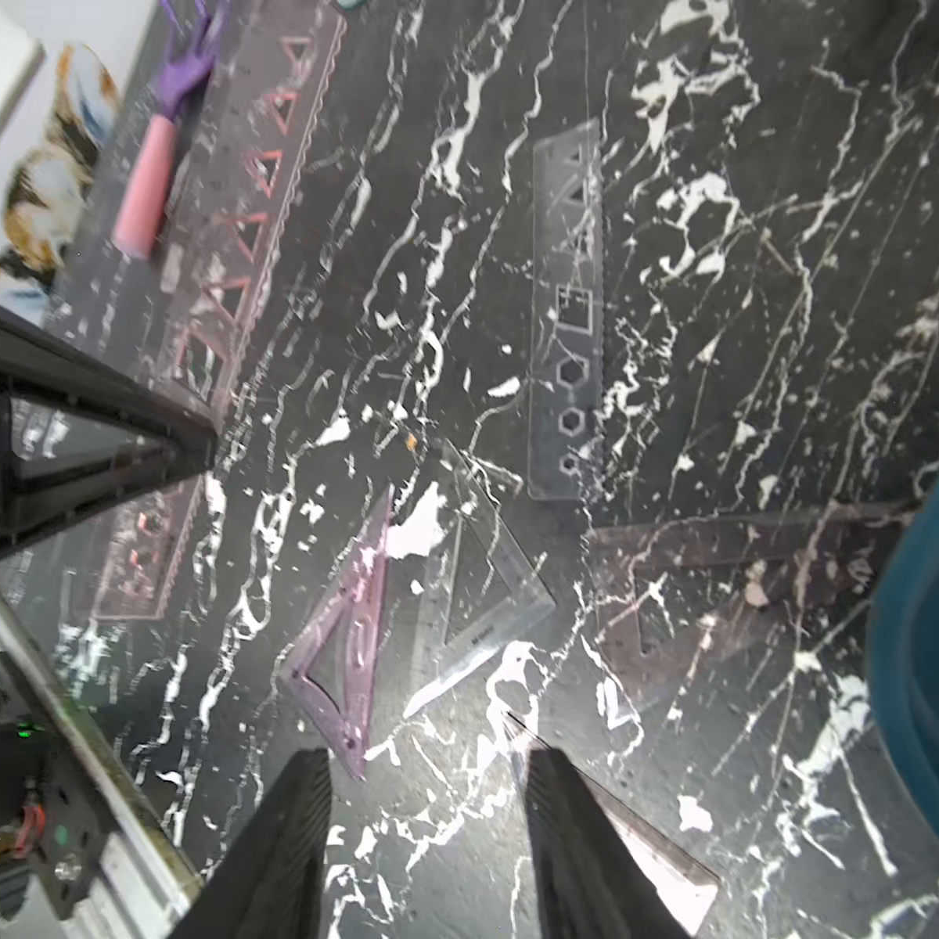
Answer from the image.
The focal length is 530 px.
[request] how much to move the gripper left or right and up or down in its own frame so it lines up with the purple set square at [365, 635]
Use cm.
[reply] Go 3.4 centimeters left and 9.5 centimeters down.
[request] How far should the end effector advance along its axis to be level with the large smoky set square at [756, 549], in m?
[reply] It's 0.092 meters.
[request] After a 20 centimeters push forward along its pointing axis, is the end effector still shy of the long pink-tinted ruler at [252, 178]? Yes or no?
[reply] yes
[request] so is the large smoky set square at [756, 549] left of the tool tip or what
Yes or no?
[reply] no
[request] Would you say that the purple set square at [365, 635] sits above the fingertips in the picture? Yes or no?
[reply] Yes.
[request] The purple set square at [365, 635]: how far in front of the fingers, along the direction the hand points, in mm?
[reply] It's 138 millimeters.
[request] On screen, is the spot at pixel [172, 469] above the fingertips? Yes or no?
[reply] Yes.
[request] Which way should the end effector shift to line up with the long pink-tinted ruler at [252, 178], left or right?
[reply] Confirmed: left.
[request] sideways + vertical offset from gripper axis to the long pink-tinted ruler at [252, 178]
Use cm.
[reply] Go 12.9 centimeters left and 9.8 centimeters up.
